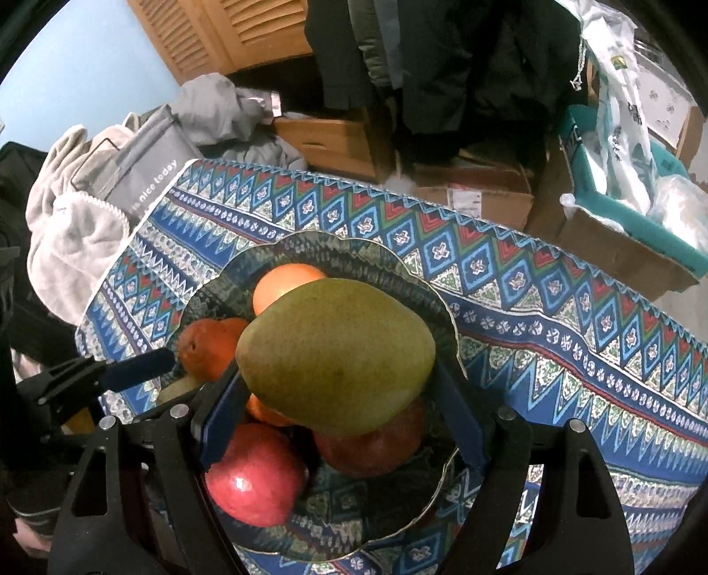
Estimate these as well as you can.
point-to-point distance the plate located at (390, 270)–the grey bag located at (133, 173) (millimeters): 480
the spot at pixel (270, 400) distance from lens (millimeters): 89
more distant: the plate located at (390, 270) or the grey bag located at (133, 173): grey bag
